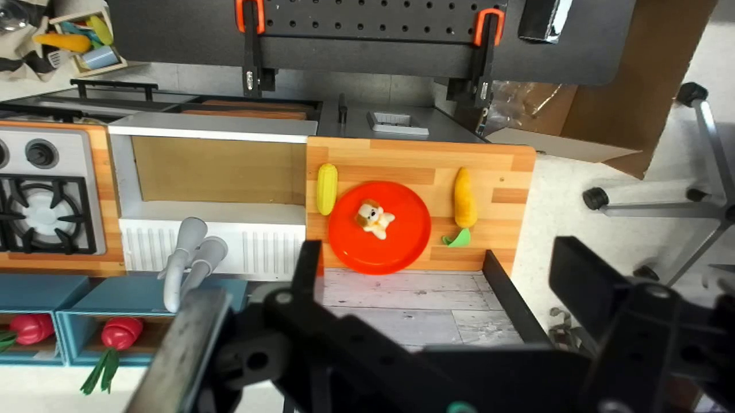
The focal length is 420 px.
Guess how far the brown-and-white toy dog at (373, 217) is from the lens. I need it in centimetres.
The distance from the camera to the brown-and-white toy dog at (373, 217) is 69 cm.
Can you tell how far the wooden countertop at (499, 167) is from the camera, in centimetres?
Seen from the camera, the wooden countertop at (499, 167) lies at a depth of 71 cm.
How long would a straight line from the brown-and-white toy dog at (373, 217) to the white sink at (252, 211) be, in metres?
From the brown-and-white toy dog at (373, 217) to the white sink at (252, 211) it is 0.25 m.
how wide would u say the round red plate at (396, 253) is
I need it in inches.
The physical width of the round red plate at (396, 253) comes out to 7 in.
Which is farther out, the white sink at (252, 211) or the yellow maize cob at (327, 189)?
Depth comparison of the white sink at (252, 211) and the yellow maize cob at (327, 189): the farther is the white sink.
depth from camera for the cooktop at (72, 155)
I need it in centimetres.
Looking through the camera, the cooktop at (72, 155) is about 69 cm away.
